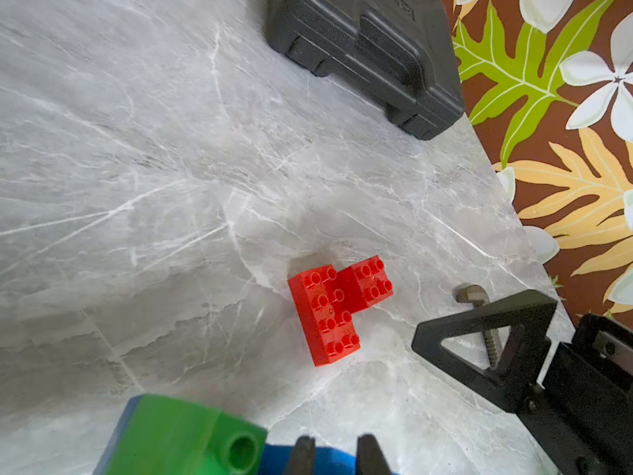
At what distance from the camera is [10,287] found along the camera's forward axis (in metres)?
0.181

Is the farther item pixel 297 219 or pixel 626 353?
pixel 297 219

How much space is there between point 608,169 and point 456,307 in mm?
338

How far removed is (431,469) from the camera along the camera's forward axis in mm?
287

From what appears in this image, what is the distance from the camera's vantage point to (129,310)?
206 millimetres

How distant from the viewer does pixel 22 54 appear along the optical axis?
224 millimetres

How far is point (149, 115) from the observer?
256 millimetres

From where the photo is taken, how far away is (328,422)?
25.1 centimetres

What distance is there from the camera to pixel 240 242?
26.1 centimetres

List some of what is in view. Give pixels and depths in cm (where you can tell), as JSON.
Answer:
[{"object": "blue brick", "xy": [272, 470]}, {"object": "bolt", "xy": [471, 293], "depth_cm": 38.4}]

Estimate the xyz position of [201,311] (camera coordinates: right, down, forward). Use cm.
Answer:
(-7.1, 4.4, 22.8)

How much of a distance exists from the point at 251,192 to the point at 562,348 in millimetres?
225

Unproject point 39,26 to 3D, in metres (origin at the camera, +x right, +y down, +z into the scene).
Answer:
(-0.169, -0.121, 0.235)

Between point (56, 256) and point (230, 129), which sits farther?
point (230, 129)

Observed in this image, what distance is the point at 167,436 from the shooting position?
0.311ft

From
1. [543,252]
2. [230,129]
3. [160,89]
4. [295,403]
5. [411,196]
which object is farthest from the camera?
[543,252]

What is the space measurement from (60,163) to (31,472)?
0.147 m

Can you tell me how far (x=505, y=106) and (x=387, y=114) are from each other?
27.7 cm
